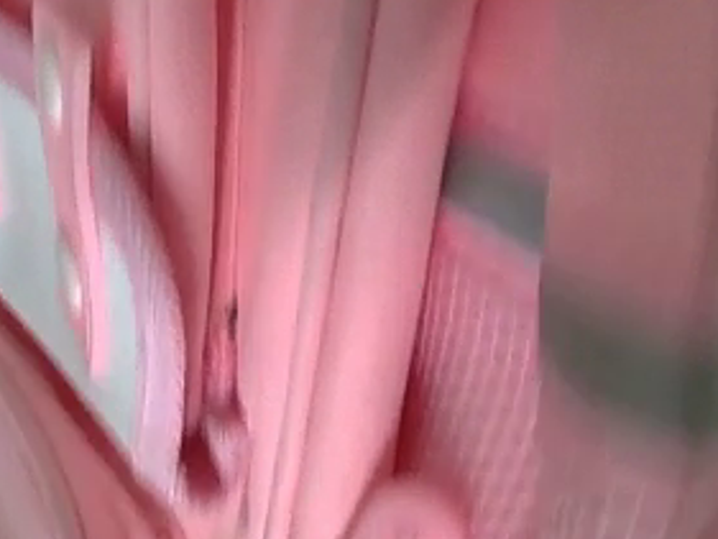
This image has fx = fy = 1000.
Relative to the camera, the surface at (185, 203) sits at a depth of 14.2 centimetres.
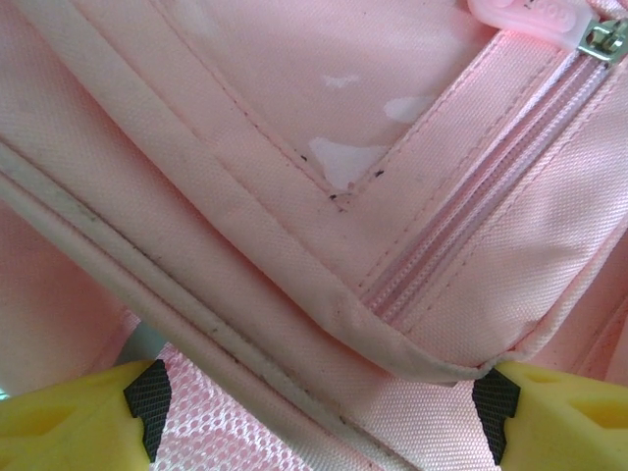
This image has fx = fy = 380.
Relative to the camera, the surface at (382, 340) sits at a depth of 9.0 centimetres.
